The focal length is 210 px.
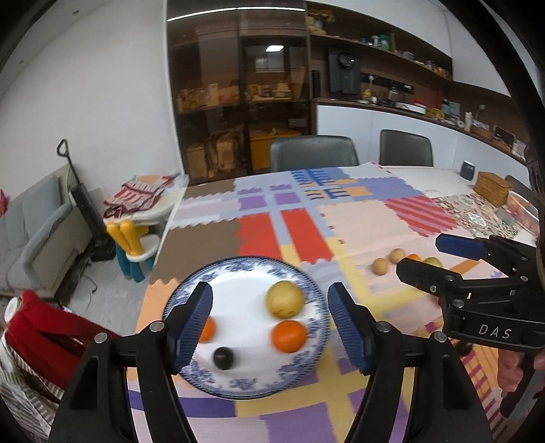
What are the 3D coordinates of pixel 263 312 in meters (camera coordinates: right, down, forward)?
(-0.009, 0.106, 0.261)

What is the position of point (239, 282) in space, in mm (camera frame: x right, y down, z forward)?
(-46, 75, 304)

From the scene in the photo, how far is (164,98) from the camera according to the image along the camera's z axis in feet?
3.77

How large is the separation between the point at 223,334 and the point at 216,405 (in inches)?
3.69

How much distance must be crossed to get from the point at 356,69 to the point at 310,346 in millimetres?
1803

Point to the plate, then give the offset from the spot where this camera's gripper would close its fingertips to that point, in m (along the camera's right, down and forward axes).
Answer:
(238, 383), offset (-0.033, 0.125, 0.046)

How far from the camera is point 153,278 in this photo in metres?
0.32

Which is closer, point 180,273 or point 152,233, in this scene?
point 180,273

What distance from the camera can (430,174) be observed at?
69.4cm

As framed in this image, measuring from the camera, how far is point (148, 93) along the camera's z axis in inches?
42.76

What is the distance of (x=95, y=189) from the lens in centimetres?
136.2

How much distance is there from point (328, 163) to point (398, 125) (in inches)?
36.31

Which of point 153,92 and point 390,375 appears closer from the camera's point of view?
point 390,375

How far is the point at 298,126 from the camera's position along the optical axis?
1.32m

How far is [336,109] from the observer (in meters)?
1.04

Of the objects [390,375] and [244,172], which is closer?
[390,375]

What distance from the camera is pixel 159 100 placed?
1.15 m

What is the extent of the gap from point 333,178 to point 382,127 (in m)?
0.91
